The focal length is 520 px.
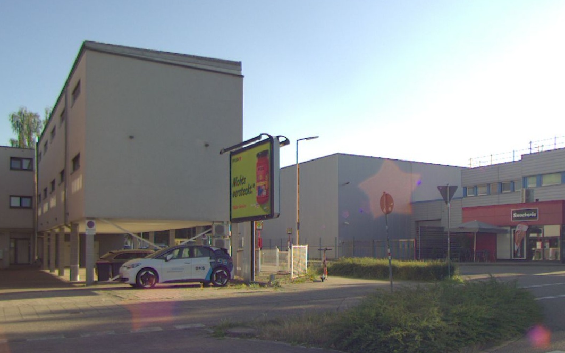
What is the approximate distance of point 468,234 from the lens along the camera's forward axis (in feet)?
126

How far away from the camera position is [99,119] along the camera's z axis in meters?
22.6

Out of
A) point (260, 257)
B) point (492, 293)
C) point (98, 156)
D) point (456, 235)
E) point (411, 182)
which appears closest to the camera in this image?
point (492, 293)

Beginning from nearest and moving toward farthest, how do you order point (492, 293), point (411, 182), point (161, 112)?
point (492, 293)
point (161, 112)
point (411, 182)

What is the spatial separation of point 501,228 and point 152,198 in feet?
79.6

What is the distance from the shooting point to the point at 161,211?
23.4 metres

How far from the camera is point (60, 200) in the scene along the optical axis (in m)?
26.4

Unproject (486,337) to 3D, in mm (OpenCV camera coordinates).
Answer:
(3329, 2532, 8257)

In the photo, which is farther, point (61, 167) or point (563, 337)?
point (61, 167)

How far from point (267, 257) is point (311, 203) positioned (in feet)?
101

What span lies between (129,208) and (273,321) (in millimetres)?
14962

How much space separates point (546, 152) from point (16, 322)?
42411 millimetres

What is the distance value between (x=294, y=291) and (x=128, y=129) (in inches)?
485

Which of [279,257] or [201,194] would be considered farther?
[279,257]

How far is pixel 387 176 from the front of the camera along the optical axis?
58.3 m

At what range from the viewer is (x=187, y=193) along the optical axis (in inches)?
947

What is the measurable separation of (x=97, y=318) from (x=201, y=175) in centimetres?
1519

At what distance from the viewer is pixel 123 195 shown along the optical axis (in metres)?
22.7

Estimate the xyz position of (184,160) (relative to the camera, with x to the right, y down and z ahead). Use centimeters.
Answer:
(-447, -65, 2419)

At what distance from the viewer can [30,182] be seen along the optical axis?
4376cm

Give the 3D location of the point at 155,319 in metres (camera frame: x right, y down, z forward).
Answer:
(-2.31, 2.51, 9.40)

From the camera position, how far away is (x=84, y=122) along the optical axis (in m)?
22.3

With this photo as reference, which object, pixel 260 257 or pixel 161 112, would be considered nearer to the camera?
pixel 161 112
